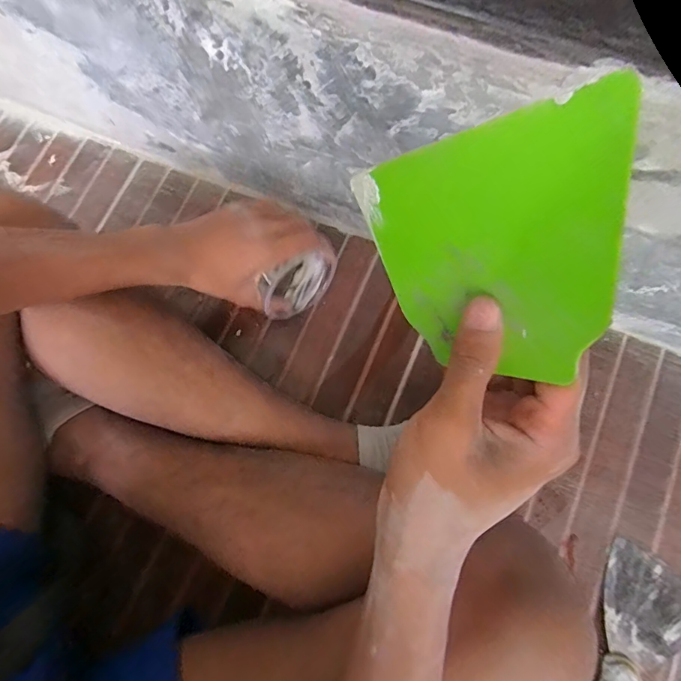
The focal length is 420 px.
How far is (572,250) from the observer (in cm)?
14.6

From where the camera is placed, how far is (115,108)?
0.444 metres

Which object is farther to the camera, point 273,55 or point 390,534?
point 273,55

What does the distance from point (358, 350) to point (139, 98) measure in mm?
328

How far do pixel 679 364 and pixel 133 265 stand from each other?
0.541m

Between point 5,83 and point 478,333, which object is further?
point 5,83

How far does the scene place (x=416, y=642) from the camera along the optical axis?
189 mm

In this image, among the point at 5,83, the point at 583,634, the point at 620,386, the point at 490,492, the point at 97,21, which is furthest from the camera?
the point at 5,83

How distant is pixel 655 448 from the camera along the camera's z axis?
427 millimetres

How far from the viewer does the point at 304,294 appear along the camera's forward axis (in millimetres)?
455

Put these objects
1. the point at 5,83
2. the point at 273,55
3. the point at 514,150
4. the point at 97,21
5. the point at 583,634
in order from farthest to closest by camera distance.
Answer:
1. the point at 5,83
2. the point at 97,21
3. the point at 273,55
4. the point at 583,634
5. the point at 514,150

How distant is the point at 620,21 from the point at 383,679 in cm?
30.1

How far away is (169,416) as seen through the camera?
36.2cm

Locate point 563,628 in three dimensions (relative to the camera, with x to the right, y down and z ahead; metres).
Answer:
(0.120, 0.155, 0.228)

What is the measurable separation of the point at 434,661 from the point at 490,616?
0.067 metres

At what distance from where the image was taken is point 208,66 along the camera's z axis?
0.324 metres

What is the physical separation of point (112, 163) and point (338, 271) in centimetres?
31.6

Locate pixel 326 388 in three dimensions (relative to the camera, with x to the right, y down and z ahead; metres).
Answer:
(-0.015, 0.051, 0.445)

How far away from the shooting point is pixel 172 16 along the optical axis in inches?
11.51

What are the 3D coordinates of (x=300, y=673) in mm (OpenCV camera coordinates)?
(-26, 216, 274)

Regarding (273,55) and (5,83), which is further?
(5,83)

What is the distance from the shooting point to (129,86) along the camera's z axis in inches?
15.56

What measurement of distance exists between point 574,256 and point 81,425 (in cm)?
40.6
